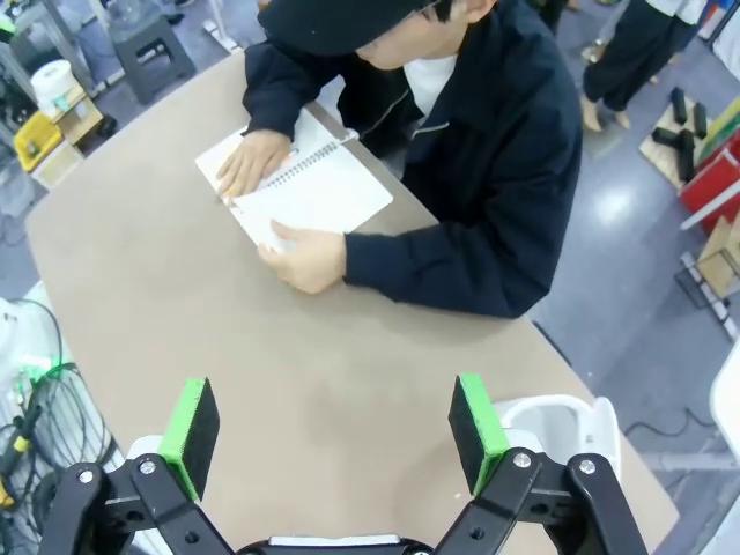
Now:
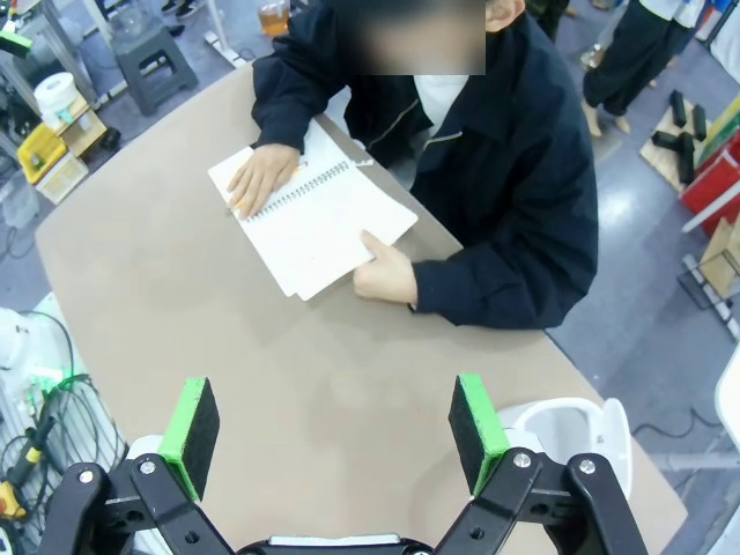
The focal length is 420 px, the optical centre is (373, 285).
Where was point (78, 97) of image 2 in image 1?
[74, 85]
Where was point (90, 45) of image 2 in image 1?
[89, 33]
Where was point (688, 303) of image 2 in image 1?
[685, 301]
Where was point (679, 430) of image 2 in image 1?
[673, 429]
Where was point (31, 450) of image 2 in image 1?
[19, 439]
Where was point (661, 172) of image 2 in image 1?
[661, 169]
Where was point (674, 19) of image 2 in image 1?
[677, 15]
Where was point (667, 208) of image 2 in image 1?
[666, 205]
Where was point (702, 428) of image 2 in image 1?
[696, 427]
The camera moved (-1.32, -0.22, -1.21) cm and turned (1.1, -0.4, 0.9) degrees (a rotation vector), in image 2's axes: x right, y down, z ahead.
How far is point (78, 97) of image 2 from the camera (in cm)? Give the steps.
In image 1: (74, 85)
Lens distortion: too large to triangulate
Depth by eye ~ 149.0 cm
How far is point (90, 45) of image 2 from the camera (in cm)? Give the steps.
In image 1: (89, 33)
Lens distortion: too large to triangulate
Depth by eye ~ 207.7 cm
